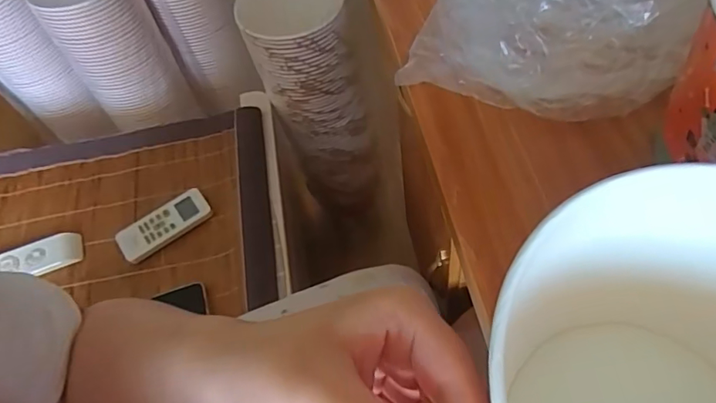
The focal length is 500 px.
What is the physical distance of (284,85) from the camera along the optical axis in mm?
803

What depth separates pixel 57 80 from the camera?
40.81 inches

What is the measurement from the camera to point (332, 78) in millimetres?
801

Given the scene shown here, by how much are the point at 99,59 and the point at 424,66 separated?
72.6 centimetres

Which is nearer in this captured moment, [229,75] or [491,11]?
[491,11]

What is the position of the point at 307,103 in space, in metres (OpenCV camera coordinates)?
(-0.081, -0.163, 0.827)

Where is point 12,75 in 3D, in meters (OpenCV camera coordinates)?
(-0.671, -0.250, 1.036)

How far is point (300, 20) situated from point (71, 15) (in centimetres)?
38.5

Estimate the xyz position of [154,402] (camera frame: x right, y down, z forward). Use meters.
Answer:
(-0.103, 0.102, 0.268)

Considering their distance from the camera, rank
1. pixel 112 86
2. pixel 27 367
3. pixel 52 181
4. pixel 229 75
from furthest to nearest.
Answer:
1. pixel 229 75
2. pixel 112 86
3. pixel 52 181
4. pixel 27 367

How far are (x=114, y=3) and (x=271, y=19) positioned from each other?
29.2 cm

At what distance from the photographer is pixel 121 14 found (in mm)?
886

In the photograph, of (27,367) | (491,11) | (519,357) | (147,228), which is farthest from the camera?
(147,228)

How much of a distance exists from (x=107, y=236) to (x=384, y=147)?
0.570 metres

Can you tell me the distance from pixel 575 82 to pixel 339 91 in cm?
51.8

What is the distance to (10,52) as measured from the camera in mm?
988

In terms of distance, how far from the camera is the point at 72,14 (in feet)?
2.791

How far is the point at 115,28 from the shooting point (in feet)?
2.901

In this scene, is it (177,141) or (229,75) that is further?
(229,75)

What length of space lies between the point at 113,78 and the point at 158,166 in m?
0.231

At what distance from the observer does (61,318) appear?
333mm

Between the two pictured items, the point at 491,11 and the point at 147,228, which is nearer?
the point at 491,11

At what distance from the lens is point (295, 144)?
95.0 cm
